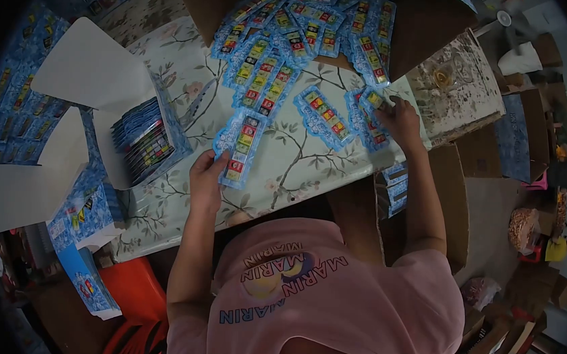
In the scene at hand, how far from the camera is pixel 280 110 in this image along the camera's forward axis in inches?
16.33

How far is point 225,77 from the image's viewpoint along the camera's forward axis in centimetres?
40.7

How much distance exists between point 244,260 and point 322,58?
451 mm

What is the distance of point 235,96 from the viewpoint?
412mm

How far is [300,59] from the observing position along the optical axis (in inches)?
15.55

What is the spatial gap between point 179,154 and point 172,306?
28.2cm

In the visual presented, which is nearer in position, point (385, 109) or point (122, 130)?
point (122, 130)

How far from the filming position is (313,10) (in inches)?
14.35

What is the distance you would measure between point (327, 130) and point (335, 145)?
0.116ft

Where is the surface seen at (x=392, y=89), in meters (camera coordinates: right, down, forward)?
(0.265, -0.218, 0.429)

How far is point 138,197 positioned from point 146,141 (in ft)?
0.458

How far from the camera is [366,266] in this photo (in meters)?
0.230

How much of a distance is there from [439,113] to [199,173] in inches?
24.04

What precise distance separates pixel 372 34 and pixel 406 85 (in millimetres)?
158

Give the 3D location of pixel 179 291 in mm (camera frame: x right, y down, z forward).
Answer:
(-190, 201, 295)

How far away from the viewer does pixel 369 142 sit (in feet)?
1.404

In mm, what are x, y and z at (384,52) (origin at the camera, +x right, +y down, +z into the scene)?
(244, -311, 399)

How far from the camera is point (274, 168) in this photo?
420 millimetres

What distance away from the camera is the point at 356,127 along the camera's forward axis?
42.8 centimetres

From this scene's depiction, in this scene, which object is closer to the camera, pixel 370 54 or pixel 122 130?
pixel 122 130
